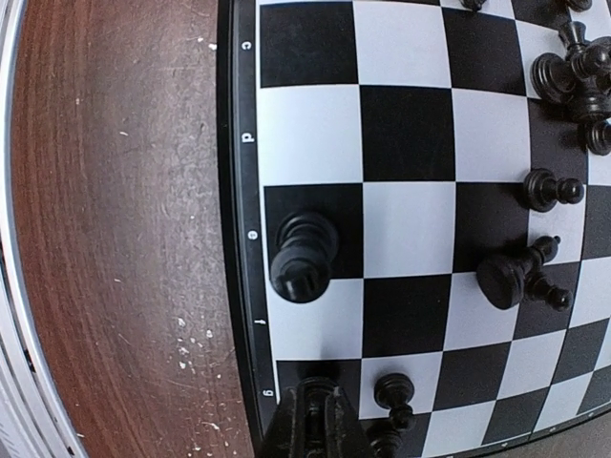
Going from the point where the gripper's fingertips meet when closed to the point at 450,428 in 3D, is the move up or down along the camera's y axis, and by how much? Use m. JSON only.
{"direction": "down", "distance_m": 0.037}

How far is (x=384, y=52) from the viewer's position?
0.306 feet

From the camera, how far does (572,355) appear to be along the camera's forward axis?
0.361ft

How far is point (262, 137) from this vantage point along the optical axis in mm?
99

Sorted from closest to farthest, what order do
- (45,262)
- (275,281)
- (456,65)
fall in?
(275,281), (456,65), (45,262)

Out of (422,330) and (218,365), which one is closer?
(422,330)

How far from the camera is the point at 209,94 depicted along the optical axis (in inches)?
4.46

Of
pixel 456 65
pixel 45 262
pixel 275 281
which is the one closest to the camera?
pixel 275 281

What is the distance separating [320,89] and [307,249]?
0.056 meters

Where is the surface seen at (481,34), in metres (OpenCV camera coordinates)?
(0.061, -0.068, 0.090)

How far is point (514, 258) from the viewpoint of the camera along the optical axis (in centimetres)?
9.5

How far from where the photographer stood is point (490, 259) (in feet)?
0.315

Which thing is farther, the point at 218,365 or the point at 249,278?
the point at 218,365

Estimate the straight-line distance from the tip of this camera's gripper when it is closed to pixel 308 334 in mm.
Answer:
24

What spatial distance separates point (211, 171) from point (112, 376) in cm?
12.3

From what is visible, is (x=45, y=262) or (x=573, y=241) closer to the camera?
(x=573, y=241)

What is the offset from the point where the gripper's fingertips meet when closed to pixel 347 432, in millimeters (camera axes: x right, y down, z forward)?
(7, -6, -26)

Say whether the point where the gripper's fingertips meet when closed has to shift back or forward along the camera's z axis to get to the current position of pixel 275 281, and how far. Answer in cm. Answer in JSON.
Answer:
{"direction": "back", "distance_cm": 2.9}

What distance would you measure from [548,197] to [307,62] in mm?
91

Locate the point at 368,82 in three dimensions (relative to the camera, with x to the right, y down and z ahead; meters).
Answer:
(0.019, -0.046, 0.095)

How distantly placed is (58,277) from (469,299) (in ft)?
0.613

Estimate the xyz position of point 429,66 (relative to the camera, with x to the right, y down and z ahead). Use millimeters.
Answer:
(39, -53, 93)

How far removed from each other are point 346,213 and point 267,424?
0.093 metres

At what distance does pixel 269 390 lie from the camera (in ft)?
0.377

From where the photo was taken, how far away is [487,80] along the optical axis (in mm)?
93

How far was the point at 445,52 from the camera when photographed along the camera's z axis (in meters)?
0.092

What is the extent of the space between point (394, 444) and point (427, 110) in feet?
0.425
